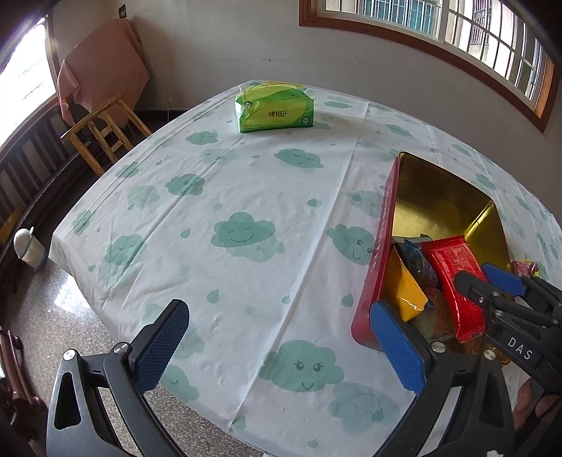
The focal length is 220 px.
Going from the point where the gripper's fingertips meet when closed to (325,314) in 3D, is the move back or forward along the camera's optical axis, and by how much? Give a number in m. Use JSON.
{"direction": "forward", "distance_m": 0.046}

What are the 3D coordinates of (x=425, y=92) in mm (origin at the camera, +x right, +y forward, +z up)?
(754, 738, 759)

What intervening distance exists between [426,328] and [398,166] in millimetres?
176

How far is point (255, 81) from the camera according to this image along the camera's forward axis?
57.3 cm

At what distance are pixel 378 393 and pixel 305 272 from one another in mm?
132

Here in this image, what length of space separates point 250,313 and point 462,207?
0.327m

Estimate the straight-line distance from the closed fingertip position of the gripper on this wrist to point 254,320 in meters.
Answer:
0.060

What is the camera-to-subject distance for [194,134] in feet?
1.165

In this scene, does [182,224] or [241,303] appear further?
[182,224]

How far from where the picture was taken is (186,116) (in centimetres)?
41.4

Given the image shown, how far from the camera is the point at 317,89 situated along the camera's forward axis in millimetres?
502

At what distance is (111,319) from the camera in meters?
0.166

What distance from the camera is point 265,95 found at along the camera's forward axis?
0.315 meters

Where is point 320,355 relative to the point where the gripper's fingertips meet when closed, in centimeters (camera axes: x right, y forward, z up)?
(3.3, 2.6, -6.0)

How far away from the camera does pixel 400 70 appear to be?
0.721 metres

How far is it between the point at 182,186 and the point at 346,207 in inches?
8.53

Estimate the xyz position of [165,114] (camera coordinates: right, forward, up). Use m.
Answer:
(-1.098, 1.631, 1.199)

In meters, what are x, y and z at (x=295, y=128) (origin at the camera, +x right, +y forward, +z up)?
(0.029, 0.351, 0.196)

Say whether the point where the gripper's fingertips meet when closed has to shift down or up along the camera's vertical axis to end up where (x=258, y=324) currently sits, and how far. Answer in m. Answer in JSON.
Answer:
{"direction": "down", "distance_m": 0.037}

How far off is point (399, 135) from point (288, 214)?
0.326m

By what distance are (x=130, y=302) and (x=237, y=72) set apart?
59.92 inches

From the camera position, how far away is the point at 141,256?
21.0 centimetres

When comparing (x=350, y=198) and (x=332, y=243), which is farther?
(x=350, y=198)

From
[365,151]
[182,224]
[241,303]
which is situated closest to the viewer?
[241,303]

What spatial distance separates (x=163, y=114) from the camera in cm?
163.1

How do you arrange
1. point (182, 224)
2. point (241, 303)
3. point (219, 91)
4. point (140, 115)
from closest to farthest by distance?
point (241, 303) → point (182, 224) → point (219, 91) → point (140, 115)

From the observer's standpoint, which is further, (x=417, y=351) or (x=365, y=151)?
(x=365, y=151)
